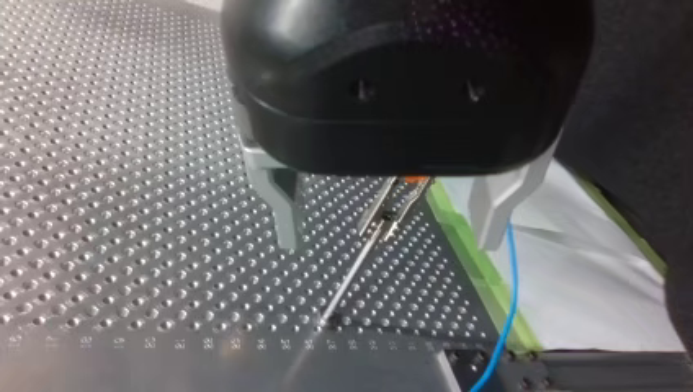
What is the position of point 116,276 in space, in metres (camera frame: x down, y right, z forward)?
(0.050, -0.179, 0.379)

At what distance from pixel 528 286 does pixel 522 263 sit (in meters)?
0.04

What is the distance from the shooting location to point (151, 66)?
2.068ft

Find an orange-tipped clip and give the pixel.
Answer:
(412,180)

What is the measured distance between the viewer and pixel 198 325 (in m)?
0.38

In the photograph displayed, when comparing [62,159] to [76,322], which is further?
[62,159]

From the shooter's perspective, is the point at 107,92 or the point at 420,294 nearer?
the point at 420,294

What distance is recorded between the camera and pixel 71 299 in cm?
34.9

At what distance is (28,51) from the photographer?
548 millimetres

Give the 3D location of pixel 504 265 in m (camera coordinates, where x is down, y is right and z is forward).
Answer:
(0.067, 0.188, 0.615)

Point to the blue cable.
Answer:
(512, 311)

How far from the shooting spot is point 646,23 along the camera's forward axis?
0.80m

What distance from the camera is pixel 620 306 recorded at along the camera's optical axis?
0.67 m

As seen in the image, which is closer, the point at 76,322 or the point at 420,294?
the point at 76,322

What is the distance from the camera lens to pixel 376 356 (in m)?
0.42

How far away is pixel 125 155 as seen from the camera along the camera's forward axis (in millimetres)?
488

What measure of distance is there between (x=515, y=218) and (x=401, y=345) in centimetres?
36.0

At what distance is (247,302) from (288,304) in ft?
0.12

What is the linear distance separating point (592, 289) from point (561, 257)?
59mm
